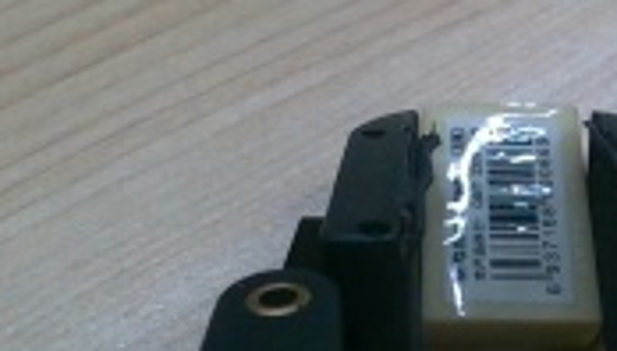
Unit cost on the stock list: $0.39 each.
- The small cream eraser at [512, 225] is how far from point [494, 225]?
- 0.002m.
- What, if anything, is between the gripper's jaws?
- A cream-coloured block with a barcode label is between the black jaws.
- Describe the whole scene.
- Black gripper parts stand at the lower right, with a cream block bearing a shiny barcode label between them. Behind them is a light wood-grain surface with nothing else on it.
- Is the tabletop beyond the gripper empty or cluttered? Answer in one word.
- Empty
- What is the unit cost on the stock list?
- $0.39 each
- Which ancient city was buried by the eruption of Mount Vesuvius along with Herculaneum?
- Pompeii
- How much distance separates the camera from the small cream eraser at [512, 225]?
- 0.090m.
- Point [335, 327] and point [494, 225]: how much farther off is the second one?
- 0.023m.
